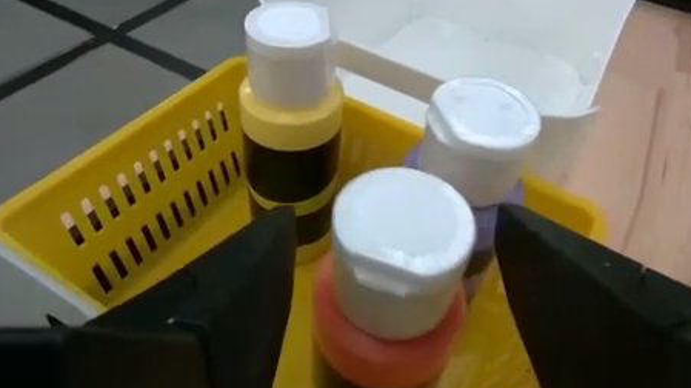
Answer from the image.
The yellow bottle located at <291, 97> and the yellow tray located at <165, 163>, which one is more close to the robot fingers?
yellow bottle
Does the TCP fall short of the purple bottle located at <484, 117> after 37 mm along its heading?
No
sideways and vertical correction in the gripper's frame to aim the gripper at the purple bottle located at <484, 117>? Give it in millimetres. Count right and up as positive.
+19, +21
